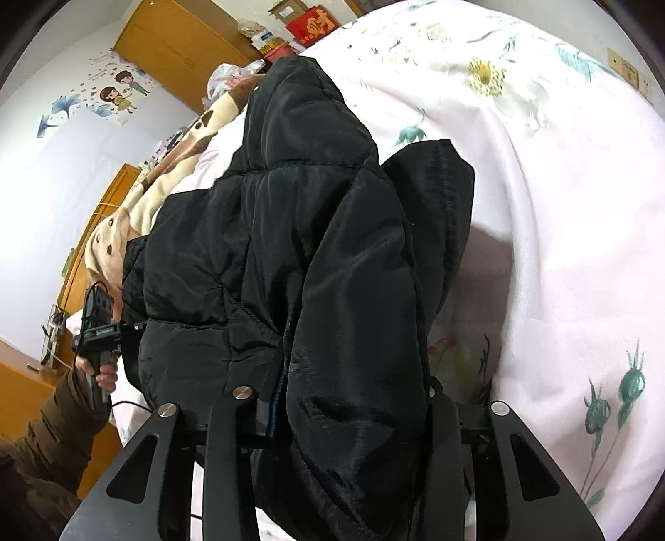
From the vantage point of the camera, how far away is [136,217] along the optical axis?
74.3 cm

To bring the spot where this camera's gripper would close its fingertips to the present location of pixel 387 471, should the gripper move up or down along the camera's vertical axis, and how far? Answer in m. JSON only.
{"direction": "down", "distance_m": 0.018}

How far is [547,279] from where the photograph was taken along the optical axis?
86 mm

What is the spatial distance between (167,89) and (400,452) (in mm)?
2873

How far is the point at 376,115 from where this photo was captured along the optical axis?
0.740 ft

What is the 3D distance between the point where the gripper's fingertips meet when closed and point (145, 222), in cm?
96.3

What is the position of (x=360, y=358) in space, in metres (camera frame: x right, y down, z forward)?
(0.009, 0.023, 0.072)

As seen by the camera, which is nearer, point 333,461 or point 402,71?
point 333,461

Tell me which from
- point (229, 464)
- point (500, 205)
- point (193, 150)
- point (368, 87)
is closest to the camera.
point (229, 464)

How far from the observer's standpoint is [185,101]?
5.671 ft

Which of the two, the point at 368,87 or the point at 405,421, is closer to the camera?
the point at 405,421

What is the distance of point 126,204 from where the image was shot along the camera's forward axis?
0.736m

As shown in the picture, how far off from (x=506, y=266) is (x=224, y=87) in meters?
2.053

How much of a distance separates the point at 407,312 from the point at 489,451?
0.055 meters

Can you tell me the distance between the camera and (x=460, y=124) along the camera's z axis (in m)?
0.147

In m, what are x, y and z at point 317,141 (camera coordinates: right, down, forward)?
(-0.006, -0.060, 0.100)

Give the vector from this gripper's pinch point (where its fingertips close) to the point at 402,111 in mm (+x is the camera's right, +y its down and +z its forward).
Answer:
(68, -199, 71)

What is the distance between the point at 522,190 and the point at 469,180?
0.149 feet

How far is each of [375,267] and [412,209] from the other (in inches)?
1.25

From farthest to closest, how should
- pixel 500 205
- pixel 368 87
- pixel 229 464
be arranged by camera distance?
pixel 368 87 > pixel 500 205 > pixel 229 464

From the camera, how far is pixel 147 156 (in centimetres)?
147.1

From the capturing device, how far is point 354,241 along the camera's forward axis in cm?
8.5

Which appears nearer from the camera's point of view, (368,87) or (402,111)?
(402,111)

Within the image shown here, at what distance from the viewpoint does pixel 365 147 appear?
0.096 metres

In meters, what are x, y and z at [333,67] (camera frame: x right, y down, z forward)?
(0.006, -0.412, 0.371)

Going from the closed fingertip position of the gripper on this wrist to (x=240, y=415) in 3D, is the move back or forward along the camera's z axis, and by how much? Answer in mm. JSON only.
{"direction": "back", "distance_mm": 59}

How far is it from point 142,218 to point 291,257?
968 millimetres
